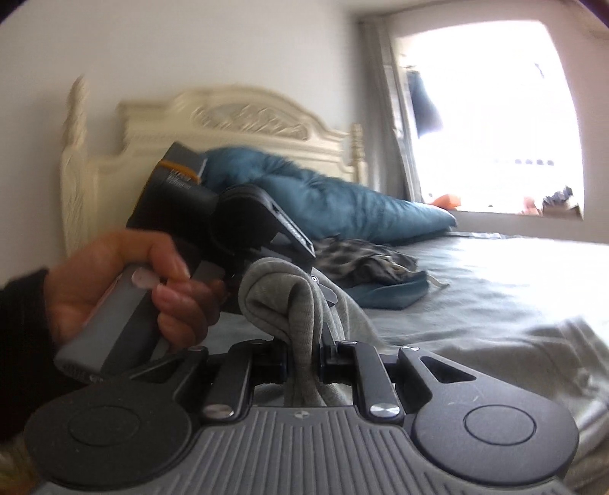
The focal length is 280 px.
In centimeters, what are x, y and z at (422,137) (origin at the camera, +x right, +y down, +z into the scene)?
(104.9, -109.0, 215.6)

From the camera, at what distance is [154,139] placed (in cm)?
92.4

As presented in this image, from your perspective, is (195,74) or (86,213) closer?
(86,213)

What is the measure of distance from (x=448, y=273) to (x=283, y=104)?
1.191 metres

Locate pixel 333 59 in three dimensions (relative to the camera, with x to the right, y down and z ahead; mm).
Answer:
(241, -1572, 1789)

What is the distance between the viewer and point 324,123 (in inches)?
61.92

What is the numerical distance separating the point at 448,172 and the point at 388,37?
1.413 m

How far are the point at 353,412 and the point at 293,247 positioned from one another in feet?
0.469

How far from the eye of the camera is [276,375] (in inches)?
3.62

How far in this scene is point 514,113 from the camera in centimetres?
183.0

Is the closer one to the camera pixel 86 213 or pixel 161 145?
pixel 86 213

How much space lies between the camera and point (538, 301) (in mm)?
450

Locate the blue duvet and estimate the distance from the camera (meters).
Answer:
(343, 206), 0.948 meters

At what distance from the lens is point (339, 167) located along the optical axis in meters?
1.738

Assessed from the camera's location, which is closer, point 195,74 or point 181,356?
point 181,356

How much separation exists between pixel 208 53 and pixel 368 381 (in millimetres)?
1583

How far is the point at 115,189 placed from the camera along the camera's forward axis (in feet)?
2.736

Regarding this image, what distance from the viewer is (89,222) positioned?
2.500 feet
